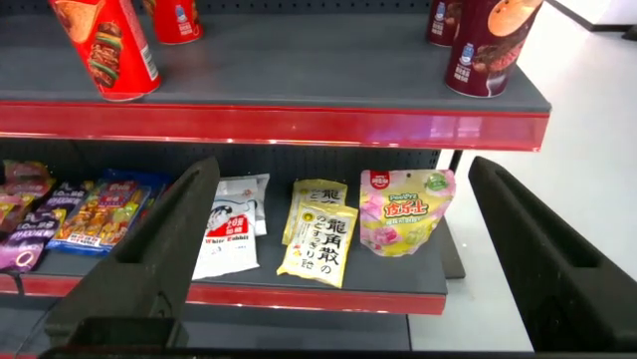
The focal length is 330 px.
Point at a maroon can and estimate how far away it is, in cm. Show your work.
Pixel: (489, 45)
Opposite edges: (457, 37), (520, 51)
Size in the image = √((520 − 457)² + (51 − 37)²) = 65 px
True size ≈ 6.0 cm
Depth = focal length × true size / size in the image = 330 × 6.0 / 65 = 30.5 cm
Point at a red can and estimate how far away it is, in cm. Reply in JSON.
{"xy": [105, 45], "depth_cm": 30.6}
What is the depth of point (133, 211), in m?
0.755
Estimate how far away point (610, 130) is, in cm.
181.0
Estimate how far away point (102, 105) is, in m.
0.349
